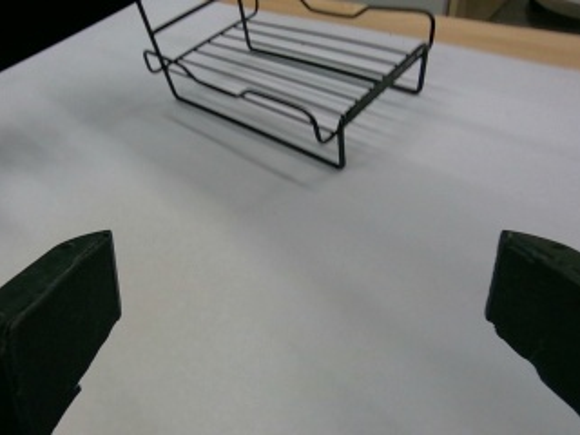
**Question:** Can you see whether the point at (287, 292) or the point at (368, 187) is farther from the camera?
**Answer:** The point at (368, 187)

**Question:** camera distance: the slatted tray at (299, 77) less than the point at (296, 142)?
**Answer:** No

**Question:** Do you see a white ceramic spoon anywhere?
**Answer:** No

**Question:** In this picture, how far from the camera is the point at (528, 93) in centimetres?
**Answer:** 31.0 cm

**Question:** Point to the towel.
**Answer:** Not in this picture

